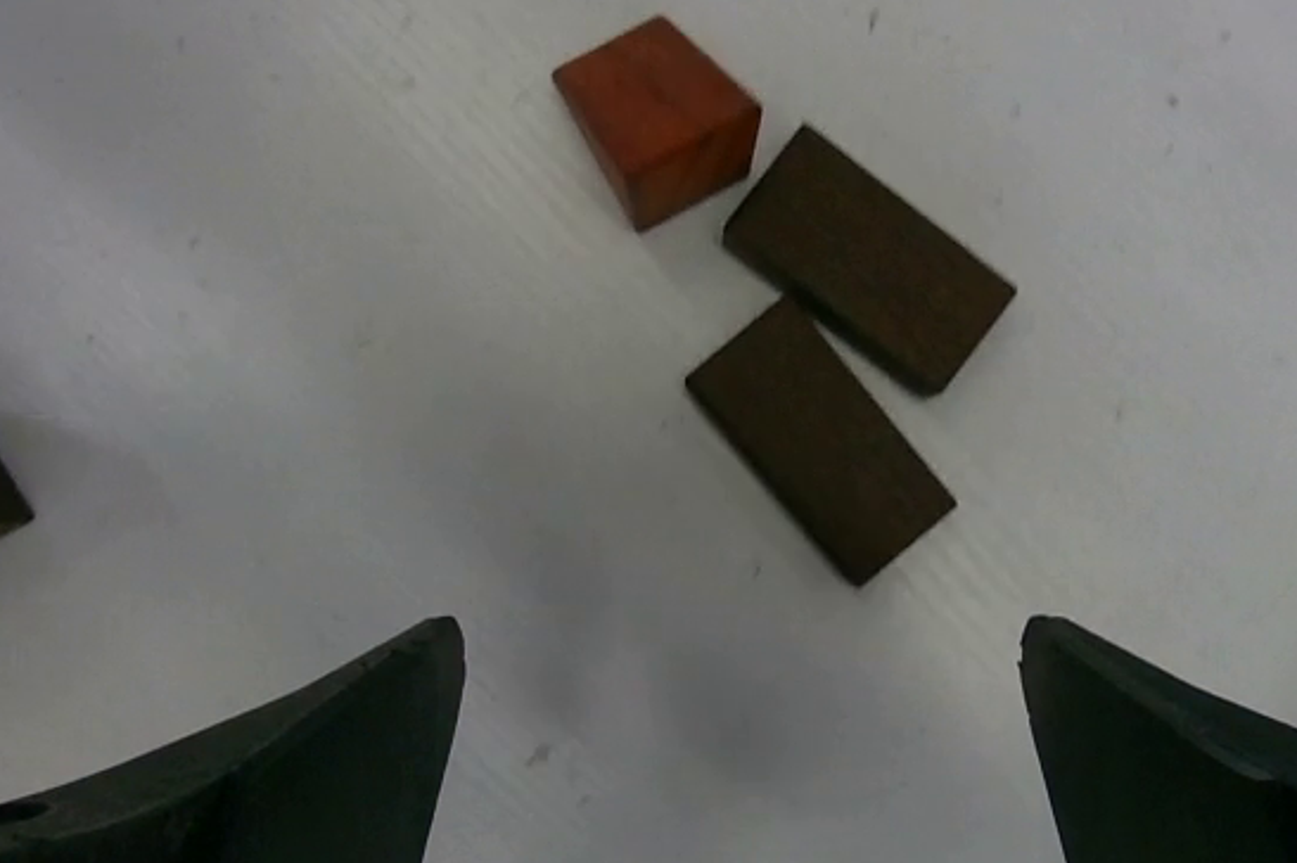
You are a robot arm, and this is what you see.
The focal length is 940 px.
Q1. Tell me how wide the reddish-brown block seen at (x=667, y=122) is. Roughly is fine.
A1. 3 cm

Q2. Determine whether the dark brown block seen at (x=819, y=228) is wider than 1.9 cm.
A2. Yes

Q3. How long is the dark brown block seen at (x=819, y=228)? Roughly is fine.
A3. 6 cm

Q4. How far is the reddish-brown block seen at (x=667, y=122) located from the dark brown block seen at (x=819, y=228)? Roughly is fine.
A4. 4 cm

